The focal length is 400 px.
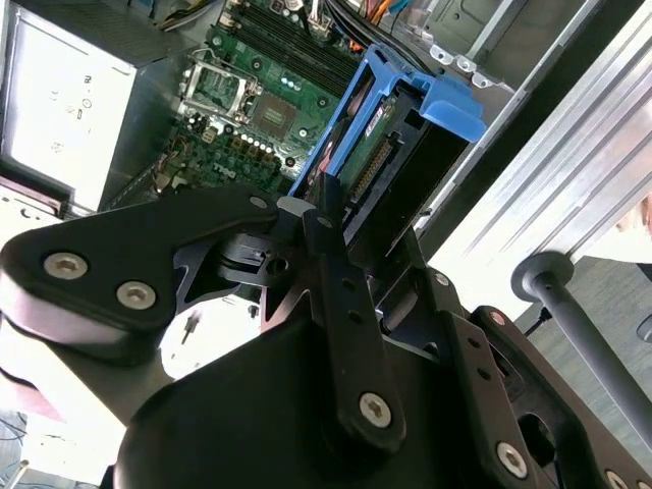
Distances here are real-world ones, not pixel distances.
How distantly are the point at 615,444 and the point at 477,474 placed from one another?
0.045 m

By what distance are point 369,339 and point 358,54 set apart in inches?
14.53

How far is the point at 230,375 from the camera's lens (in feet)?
0.217

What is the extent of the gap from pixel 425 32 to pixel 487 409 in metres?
0.257

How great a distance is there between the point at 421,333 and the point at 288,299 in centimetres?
3.7

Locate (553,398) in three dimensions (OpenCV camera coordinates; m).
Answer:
(0.054, 0.037, 0.094)

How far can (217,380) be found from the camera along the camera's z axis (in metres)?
0.064

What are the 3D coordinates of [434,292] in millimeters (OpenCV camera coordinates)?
(31, 14, 114)

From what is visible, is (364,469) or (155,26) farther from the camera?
(155,26)

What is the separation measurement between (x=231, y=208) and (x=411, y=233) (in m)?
0.067

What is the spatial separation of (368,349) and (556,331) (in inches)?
78.56

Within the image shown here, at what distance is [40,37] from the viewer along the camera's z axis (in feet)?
0.864

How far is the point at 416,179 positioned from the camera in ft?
0.421

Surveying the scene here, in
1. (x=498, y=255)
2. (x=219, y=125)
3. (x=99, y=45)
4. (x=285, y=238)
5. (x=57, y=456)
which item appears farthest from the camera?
(x=57, y=456)

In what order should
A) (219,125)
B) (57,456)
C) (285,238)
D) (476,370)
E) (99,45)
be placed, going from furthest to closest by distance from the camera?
(57,456)
(219,125)
(99,45)
(285,238)
(476,370)

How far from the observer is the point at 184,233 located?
88 mm

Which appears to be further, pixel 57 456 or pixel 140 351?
pixel 57 456

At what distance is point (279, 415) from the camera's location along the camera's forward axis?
0.064 meters

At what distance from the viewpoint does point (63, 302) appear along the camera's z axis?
0.063 meters

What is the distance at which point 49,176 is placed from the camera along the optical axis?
31.7 cm

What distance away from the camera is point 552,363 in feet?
6.195

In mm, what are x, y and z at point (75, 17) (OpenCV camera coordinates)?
(-180, -162, 288)

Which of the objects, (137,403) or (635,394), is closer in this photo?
(137,403)
